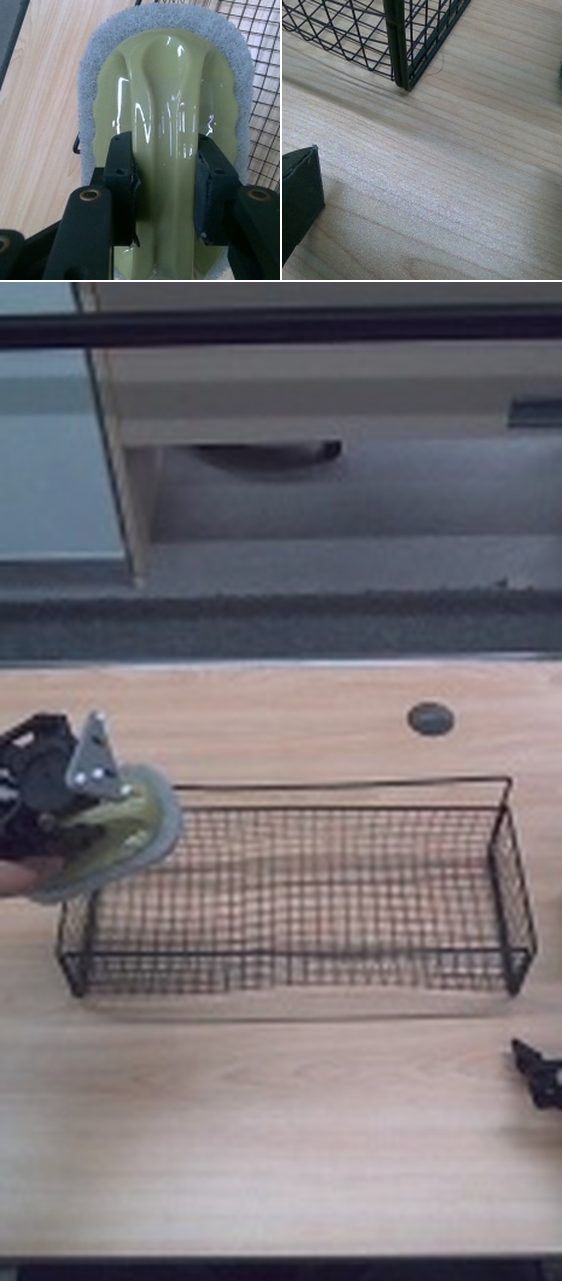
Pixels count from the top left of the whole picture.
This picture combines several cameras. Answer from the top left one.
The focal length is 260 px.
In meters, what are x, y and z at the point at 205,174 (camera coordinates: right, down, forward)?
(0.020, 0.010, 0.080)

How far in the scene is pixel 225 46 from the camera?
10.1cm

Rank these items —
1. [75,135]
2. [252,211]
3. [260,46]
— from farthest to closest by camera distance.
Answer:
[75,135] → [260,46] → [252,211]

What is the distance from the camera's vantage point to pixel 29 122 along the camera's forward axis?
0.385 m

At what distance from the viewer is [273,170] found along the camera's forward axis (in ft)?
0.818

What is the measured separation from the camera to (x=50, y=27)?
37.8cm

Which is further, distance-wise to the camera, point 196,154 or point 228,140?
point 228,140

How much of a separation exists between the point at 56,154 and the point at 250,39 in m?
0.274

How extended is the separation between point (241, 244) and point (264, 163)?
0.205m

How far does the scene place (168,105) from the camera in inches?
3.32

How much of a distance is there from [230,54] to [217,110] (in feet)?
0.073

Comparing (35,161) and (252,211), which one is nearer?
(252,211)

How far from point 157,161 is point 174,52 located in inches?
1.40

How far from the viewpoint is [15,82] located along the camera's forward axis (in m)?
0.402

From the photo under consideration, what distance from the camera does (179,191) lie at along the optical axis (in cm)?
8.5

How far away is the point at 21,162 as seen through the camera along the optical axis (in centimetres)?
38.8

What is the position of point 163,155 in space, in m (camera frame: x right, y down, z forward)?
(0.008, 0.005, 0.085)

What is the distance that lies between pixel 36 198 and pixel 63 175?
0.059 m

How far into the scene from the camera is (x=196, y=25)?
9.9 cm

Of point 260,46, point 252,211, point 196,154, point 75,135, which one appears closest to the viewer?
point 252,211

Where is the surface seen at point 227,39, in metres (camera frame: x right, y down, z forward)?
(0.033, -0.039, 0.101)

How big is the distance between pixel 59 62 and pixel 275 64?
0.271m

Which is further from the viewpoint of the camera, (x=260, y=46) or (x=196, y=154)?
(x=260, y=46)
